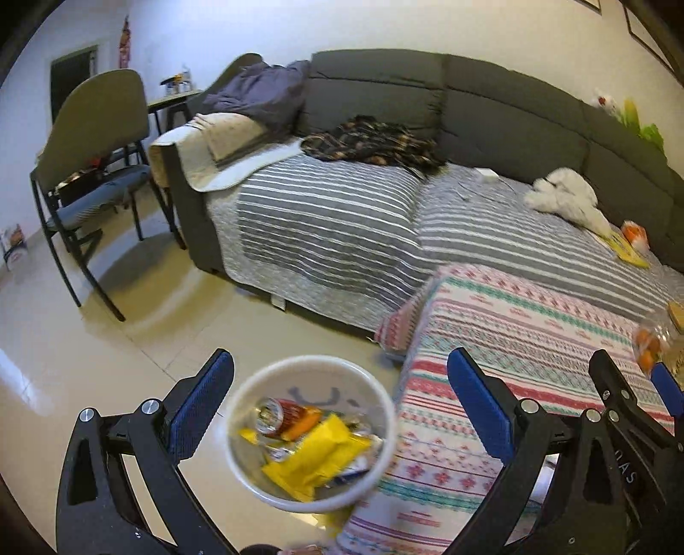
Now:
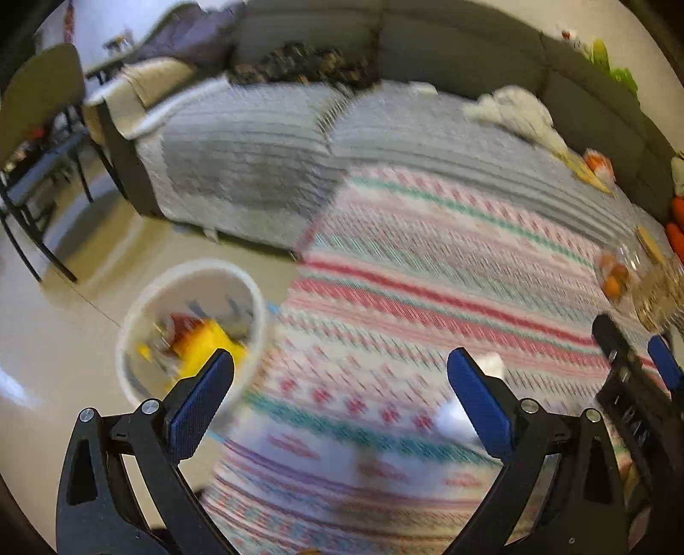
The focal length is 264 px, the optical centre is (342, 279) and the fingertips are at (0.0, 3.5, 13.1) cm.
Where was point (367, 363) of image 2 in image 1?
[476, 450]
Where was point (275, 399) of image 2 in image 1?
[403, 482]
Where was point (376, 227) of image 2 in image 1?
[471, 327]
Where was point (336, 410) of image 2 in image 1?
[453, 487]
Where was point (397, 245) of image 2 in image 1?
[489, 345]
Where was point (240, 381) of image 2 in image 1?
[376, 474]
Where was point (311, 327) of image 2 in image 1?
[431, 423]
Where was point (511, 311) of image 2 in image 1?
[571, 396]
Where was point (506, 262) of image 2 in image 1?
[567, 353]
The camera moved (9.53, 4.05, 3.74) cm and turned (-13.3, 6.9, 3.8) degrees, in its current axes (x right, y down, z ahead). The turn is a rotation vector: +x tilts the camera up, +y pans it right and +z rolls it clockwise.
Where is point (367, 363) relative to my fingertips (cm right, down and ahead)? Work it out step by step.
Match in image 1: (476, 450)
Lens distortion: too large to triangulate
Depth ≈ 21.0 cm
Right of the camera ≈ 2.1 cm
Down from the camera ≈ 7.0 cm
Offset = (right, down, depth) - fingertips = (2.1, 7.0, 21.0) - (0.0, 3.5, 13.1) = (2.1, 3.5, 7.9) cm
Between the fingers? no
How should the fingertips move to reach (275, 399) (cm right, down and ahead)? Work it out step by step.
Match in image 1: (403, 482)
Lens distortion: too large to triangulate
Depth ≈ 18.9 cm
Right of the camera ≈ -5.3 cm
Down from the camera ≈ 9.5 cm
Offset = (right, down, depth) - fingertips = (-5.3, 9.5, 18.9) - (0.0, 3.5, 13.1) = (-5.3, 6.0, 5.8) cm
Between the fingers? no
